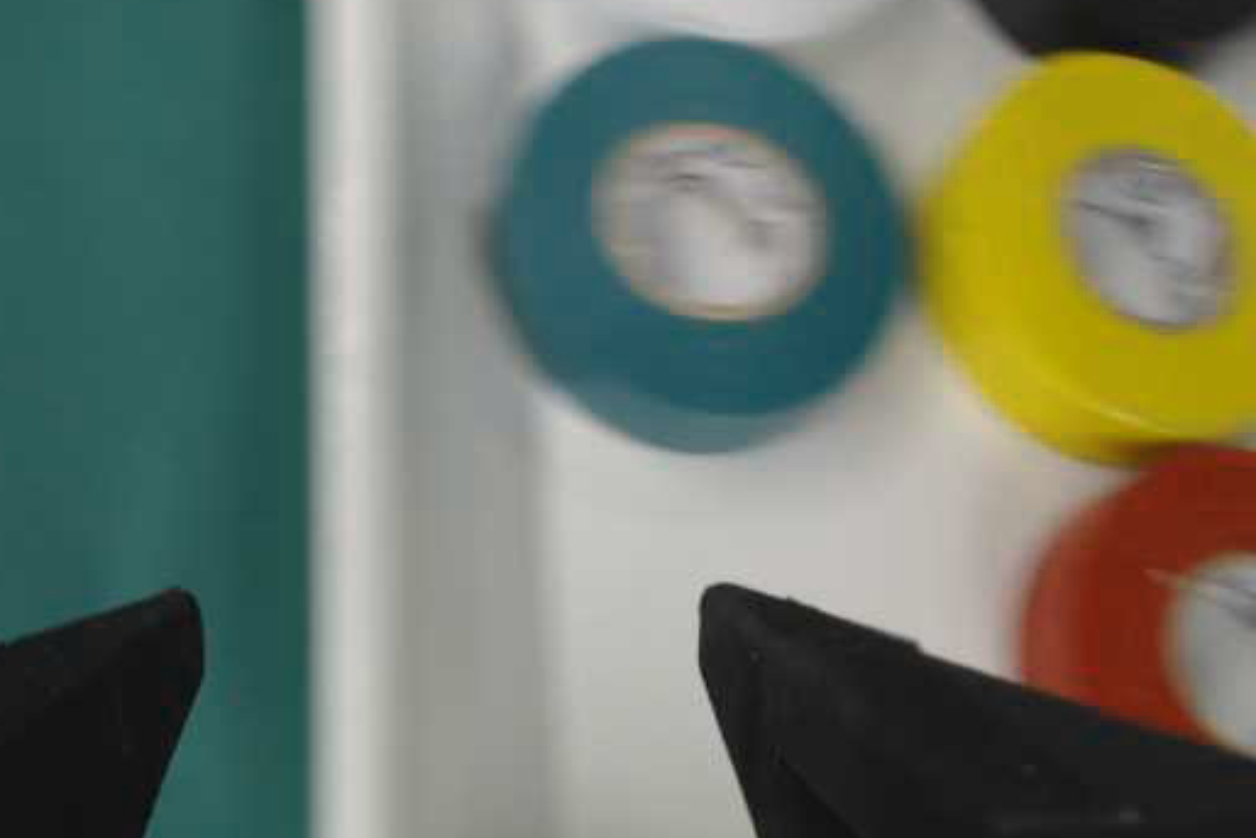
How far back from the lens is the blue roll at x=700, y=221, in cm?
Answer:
I'd estimate 28 centimetres.
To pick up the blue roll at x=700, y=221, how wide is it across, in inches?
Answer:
roughly 3 inches
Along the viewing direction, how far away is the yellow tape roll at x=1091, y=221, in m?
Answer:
The depth is 0.30 metres.
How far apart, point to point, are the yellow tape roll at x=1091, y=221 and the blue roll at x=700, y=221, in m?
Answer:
Estimated: 0.08 metres.
